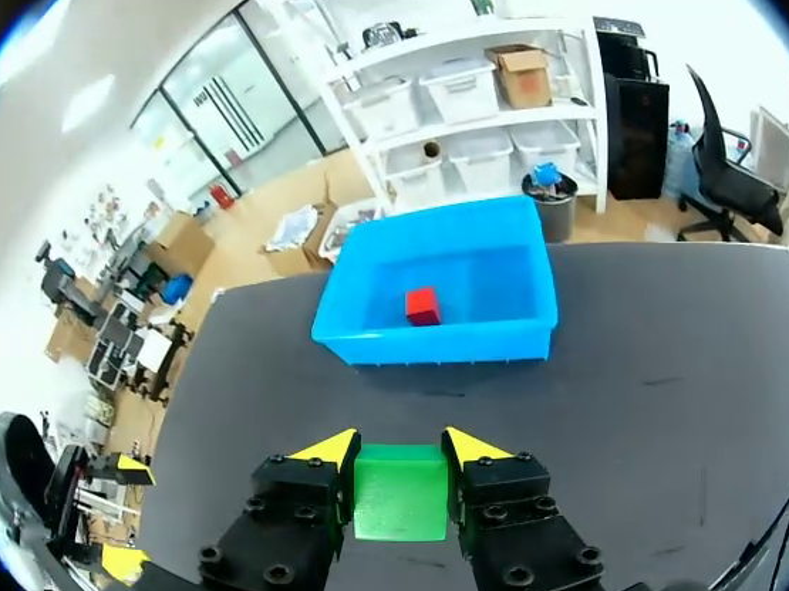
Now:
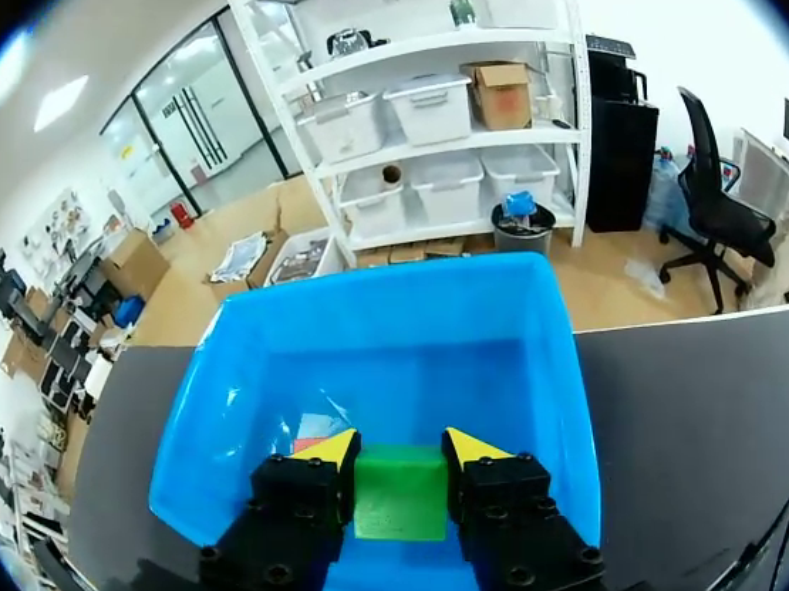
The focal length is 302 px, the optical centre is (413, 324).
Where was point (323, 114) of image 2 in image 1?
[366, 99]
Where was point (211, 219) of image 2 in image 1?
[251, 198]
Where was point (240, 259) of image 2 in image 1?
[294, 229]
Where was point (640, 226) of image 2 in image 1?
[659, 195]
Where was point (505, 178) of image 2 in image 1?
[532, 151]
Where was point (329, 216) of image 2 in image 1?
[376, 188]
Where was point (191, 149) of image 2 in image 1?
[226, 134]
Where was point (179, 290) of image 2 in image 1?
[226, 266]
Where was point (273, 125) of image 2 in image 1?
[305, 105]
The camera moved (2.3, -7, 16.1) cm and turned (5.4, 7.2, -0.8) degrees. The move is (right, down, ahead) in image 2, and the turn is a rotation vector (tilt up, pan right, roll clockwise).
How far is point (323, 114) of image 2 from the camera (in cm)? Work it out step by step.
Match in image 1: (366, 99)
Lens distortion: too large to triangulate
Depth by eye ≈ 84.6 cm
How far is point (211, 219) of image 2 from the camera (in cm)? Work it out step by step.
Match in image 1: (251, 198)
Lens distortion: too large to triangulate
Depth by eye ≈ 267.2 cm
